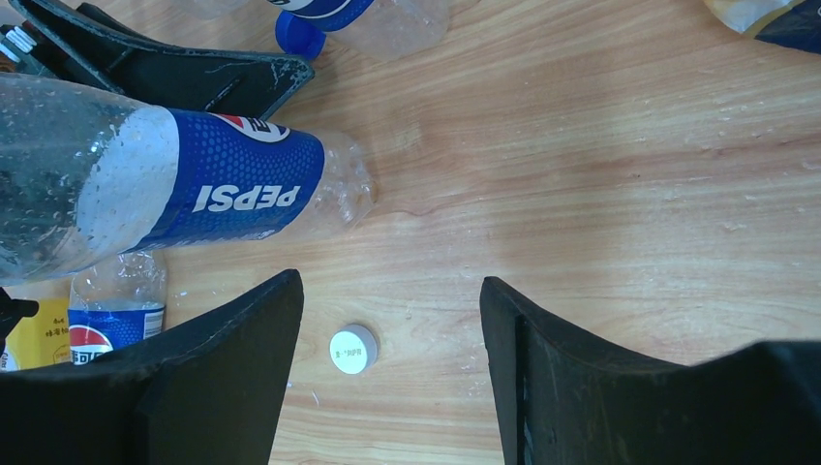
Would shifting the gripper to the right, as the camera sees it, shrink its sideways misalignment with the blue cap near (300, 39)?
No
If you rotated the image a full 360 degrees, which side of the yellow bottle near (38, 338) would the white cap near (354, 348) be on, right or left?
Right
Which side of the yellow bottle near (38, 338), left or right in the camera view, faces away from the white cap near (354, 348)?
Left
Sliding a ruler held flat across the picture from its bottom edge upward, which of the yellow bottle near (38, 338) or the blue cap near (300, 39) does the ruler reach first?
The yellow bottle
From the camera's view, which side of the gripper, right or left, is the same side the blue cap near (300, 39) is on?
Left
